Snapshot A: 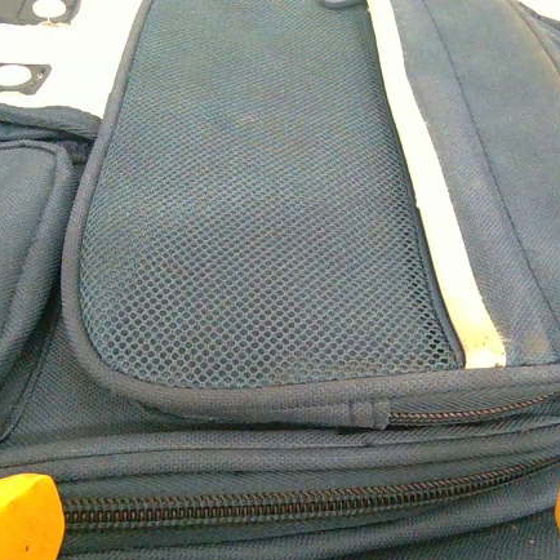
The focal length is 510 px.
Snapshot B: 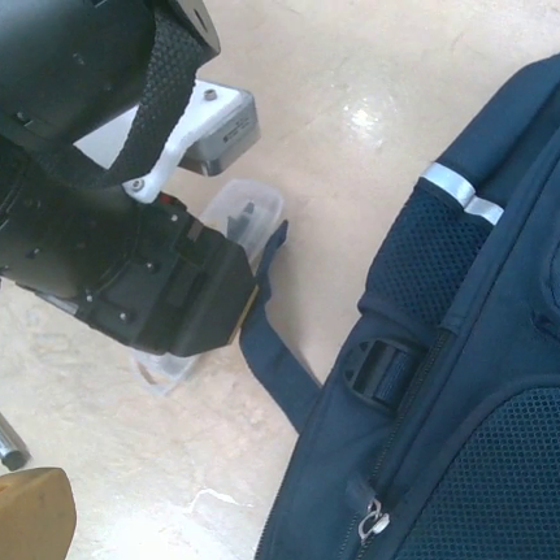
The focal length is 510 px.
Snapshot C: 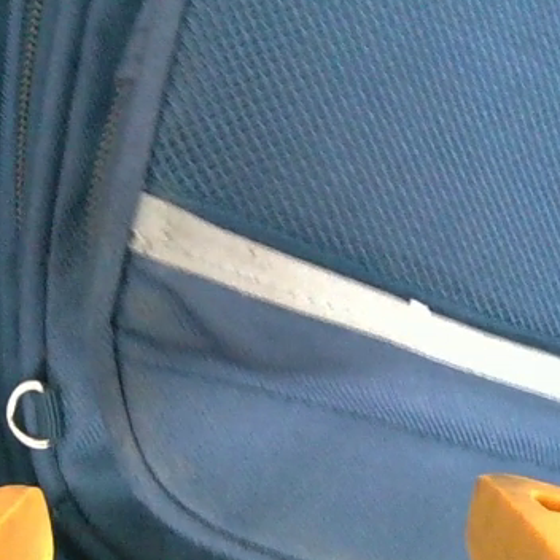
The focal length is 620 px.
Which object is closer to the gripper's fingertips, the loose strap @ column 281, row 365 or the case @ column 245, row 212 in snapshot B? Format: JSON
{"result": "loose strap"}

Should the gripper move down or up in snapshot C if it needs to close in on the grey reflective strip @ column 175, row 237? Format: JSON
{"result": "up"}

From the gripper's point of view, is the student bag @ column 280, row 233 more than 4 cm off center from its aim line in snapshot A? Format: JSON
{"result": false}

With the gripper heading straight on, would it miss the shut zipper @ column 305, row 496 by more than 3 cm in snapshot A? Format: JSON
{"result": false}

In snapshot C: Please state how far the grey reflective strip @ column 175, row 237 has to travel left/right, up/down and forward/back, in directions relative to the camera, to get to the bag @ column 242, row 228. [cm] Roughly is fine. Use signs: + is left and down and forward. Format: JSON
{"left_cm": -1, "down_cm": 0, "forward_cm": 0}

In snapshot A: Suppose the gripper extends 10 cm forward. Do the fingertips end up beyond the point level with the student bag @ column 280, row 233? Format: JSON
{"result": true}

